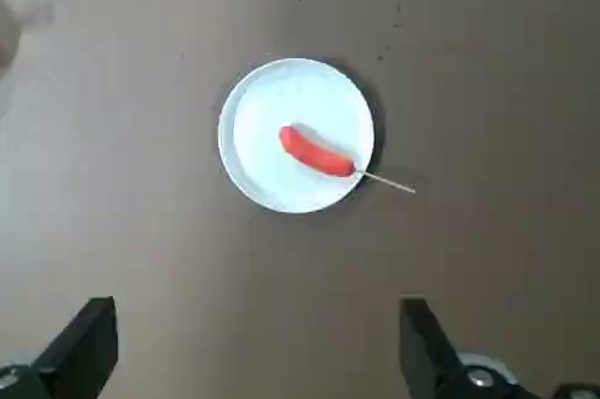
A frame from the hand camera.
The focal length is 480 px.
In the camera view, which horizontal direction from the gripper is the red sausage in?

Right.

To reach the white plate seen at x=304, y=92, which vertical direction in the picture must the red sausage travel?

Up.

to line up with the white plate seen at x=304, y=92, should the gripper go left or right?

Right.

